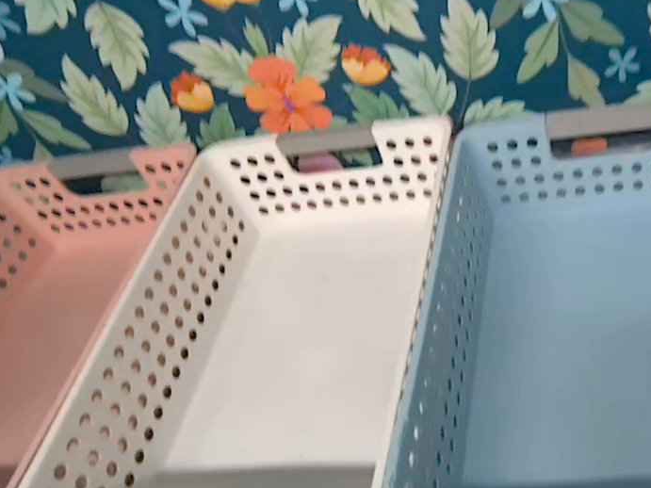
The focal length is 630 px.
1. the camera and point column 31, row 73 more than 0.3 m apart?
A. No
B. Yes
B
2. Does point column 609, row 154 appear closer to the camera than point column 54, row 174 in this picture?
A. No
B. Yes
B
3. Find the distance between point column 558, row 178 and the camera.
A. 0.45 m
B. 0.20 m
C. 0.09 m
A
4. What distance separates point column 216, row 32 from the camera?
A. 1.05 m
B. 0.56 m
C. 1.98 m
B
